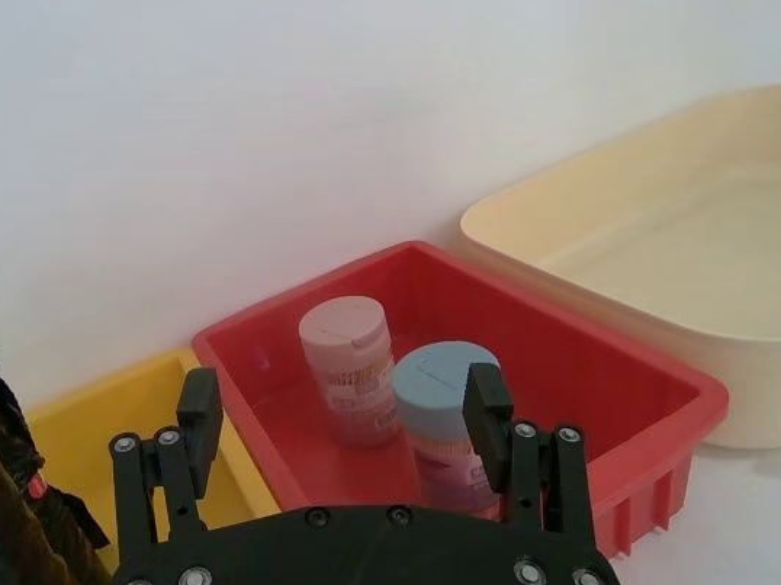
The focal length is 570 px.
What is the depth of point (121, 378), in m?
0.353
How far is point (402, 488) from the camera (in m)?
0.330
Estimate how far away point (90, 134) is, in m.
0.308
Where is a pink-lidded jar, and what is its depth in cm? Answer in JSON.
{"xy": [343, 333], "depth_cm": 32.1}
